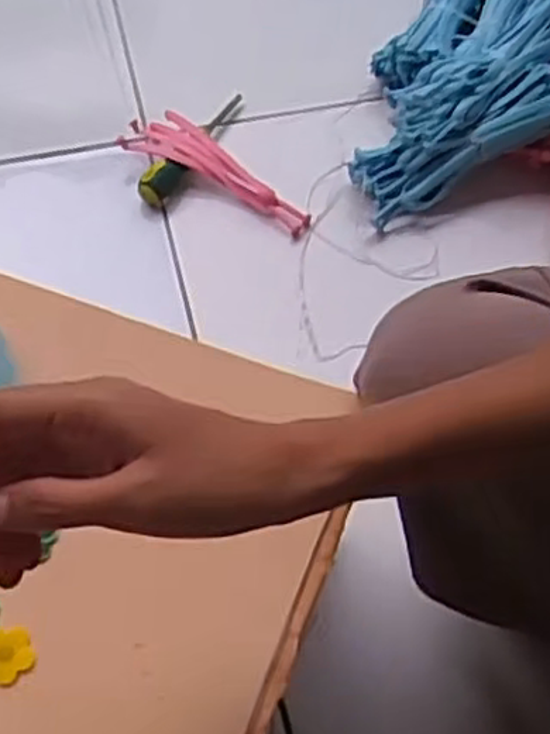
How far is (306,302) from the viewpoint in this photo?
80.5cm

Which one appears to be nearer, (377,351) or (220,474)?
(220,474)

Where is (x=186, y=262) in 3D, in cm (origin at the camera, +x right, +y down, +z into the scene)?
(-7.9, -9.5, 84.5)

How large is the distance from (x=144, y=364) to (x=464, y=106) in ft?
1.478

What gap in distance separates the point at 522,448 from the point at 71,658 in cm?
23.1

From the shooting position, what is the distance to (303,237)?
84.0 cm

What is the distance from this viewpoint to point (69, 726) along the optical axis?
432 mm

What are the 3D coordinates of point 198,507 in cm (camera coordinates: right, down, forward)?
(-2.5, 4.6, 31.4)

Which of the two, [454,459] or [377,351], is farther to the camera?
[377,351]

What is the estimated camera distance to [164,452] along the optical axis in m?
0.311

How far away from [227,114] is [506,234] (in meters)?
0.294

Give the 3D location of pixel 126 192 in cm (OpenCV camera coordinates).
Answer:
(-14.2, -16.8, 89.6)

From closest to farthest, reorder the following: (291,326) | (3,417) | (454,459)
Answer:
(3,417), (454,459), (291,326)

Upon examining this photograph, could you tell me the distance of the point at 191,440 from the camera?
31.7 centimetres

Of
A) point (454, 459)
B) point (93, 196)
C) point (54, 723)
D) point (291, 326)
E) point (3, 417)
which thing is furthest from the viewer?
point (93, 196)

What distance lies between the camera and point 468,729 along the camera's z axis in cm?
67.5

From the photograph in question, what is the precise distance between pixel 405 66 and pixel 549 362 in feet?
1.890

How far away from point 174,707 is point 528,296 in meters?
0.259

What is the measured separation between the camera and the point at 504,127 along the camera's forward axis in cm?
82.1

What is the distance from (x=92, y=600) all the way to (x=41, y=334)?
147mm

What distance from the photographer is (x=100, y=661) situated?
446 millimetres

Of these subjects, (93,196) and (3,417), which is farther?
(93,196)

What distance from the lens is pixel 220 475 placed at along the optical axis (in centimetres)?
31.5
